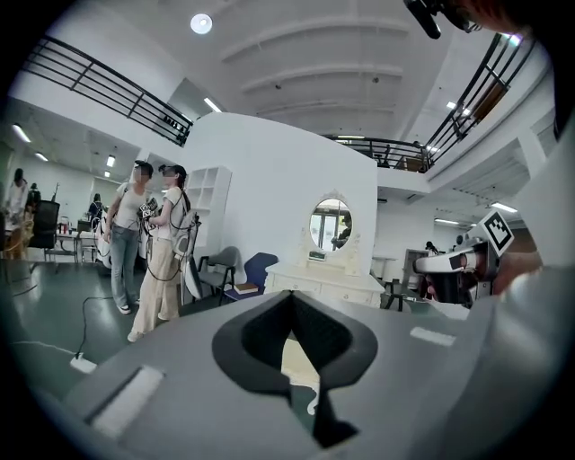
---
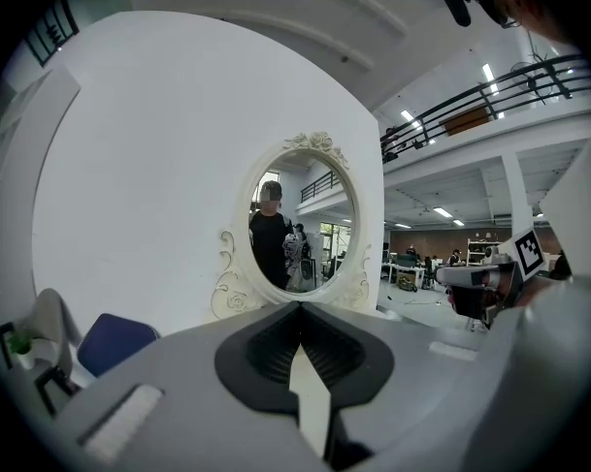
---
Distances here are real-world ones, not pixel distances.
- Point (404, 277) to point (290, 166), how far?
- Straight-line distance, point (404, 277) to point (290, 166): 18.3 ft.
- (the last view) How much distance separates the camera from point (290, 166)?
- The estimated depth of point (290, 166) from the camera is 1.7 ft.
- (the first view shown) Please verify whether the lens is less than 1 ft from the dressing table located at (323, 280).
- No.
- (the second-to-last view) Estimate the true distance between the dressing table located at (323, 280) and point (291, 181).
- The straight-line distance between the dressing table located at (323, 280) and point (291, 181) is 3.7 ft.
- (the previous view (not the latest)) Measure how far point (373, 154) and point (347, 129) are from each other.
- Going straight from point (373, 154) to point (347, 129) covers 8.4 ft.
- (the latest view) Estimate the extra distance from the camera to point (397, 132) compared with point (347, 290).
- Seen from the camera, point (397, 132) lies further off than point (347, 290) by about 5.2 ft.
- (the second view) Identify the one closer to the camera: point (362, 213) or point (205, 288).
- Looking at point (362, 213) and point (205, 288), the camera sits closer to point (205, 288).
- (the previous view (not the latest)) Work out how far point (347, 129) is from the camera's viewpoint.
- Judging by eye, point (347, 129) is 14.0 ft from the camera.
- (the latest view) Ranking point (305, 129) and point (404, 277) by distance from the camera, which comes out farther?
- Of point (305, 129) and point (404, 277), the more distant from the viewpoint is point (404, 277).
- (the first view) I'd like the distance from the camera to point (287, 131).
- From where the picture was taken, point (287, 131) is about 5.3 ft away.
